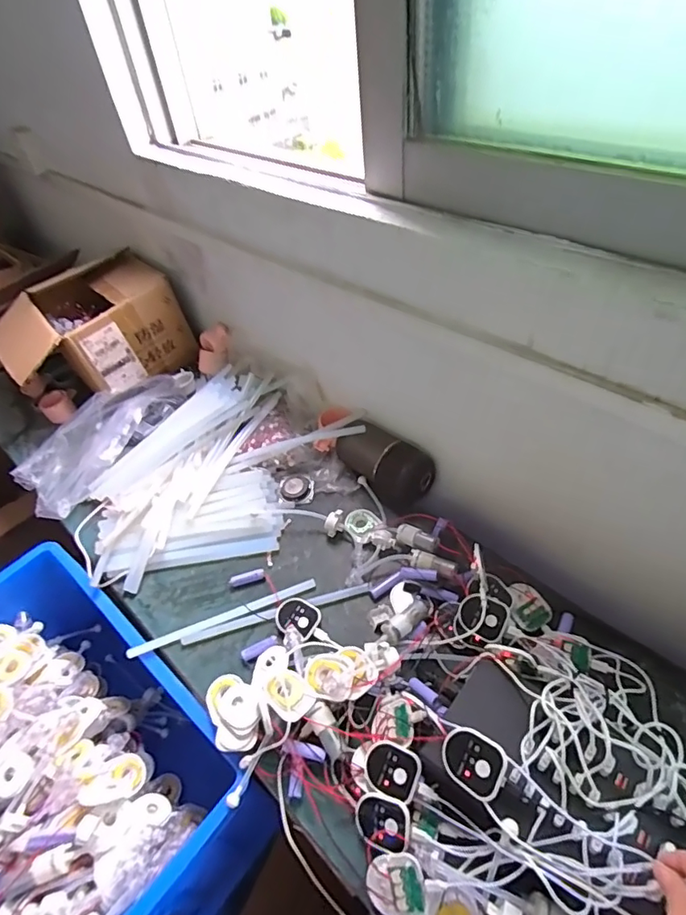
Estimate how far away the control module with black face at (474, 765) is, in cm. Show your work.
Edge pixels: (443, 741), (504, 783)
Actual size: about 6.8 cm
Size in pixels = sqrt((504 - 443)^2 + (783 - 741)^2) = 74 px
Focal length: about 510 px
Depth = focal length * actual size / size in pixels = 510 * 6.8 / 74 = 46.9 cm
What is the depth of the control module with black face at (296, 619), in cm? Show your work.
Edge pixels: (275, 619), (321, 619)
Actual size: about 6.1 cm
Size in pixels = 321 - 275 = 46 px
Depth = focal length * actual size / size in pixels = 510 * 6.1 / 46 = 67.6 cm
